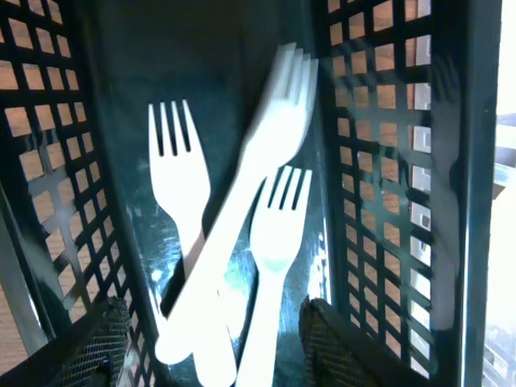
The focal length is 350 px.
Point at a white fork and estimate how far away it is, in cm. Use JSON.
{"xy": [275, 135], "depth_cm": 15.2}
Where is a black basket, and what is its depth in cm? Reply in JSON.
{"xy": [48, 70], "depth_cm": 11.5}
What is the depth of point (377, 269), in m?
0.140
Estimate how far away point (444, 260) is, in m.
0.102
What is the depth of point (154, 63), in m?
0.154
